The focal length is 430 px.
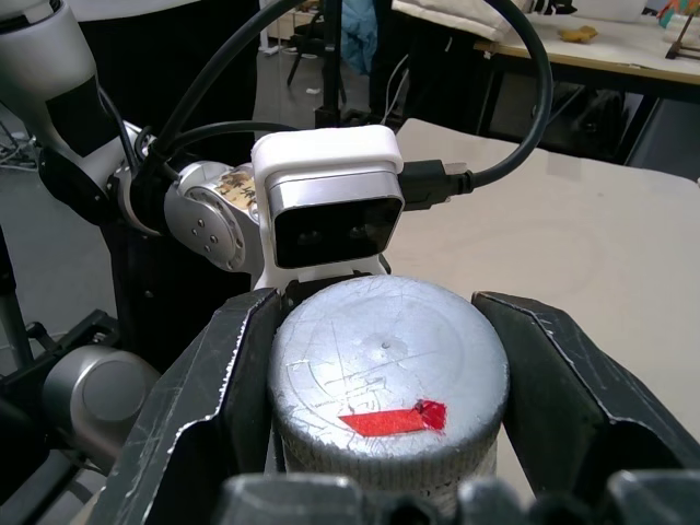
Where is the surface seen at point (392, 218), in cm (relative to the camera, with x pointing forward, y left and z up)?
(14.2, -1.6, 1.4)

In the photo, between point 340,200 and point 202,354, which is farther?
point 340,200

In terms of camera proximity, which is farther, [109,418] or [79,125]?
[109,418]

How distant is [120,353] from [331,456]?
15.08 inches

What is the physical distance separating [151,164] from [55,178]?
11.3cm

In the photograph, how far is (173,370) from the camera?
6.6 centimetres

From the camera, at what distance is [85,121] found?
27.8 cm

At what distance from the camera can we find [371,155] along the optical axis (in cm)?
13.1

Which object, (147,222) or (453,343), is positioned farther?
(147,222)

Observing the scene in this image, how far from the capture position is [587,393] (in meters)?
0.06

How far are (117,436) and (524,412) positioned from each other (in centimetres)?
40.0

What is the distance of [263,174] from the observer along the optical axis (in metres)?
0.13

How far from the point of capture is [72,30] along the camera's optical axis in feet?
0.82

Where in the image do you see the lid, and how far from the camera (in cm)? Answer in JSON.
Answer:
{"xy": [388, 376], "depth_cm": 7.6}

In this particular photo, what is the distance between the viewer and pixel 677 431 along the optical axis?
5.9 centimetres

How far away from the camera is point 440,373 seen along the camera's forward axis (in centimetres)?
7.6

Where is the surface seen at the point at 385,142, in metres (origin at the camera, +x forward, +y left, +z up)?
(0.134, -0.013, 0.037)

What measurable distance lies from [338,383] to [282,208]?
0.213 feet
